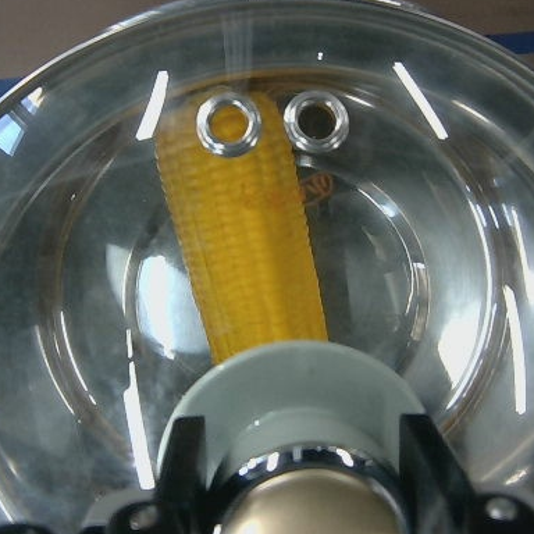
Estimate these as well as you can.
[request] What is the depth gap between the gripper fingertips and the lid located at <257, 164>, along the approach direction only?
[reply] 6.6 centimeters
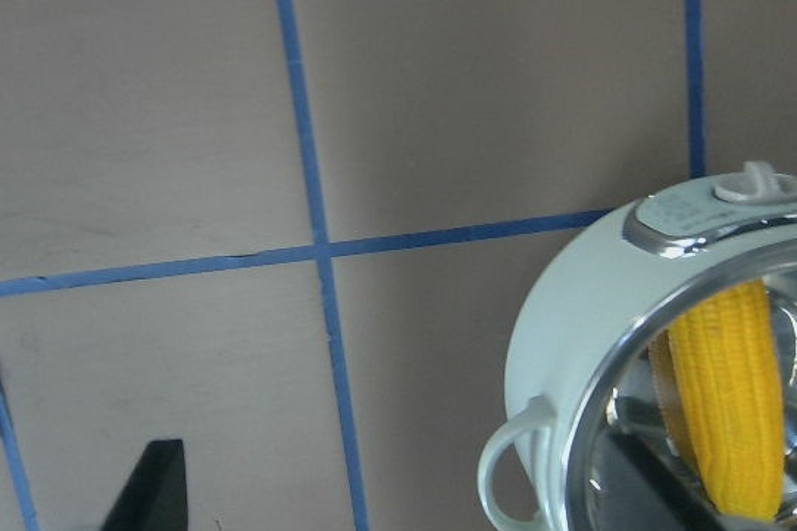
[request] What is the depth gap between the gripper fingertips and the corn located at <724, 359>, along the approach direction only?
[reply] 17.9 centimeters
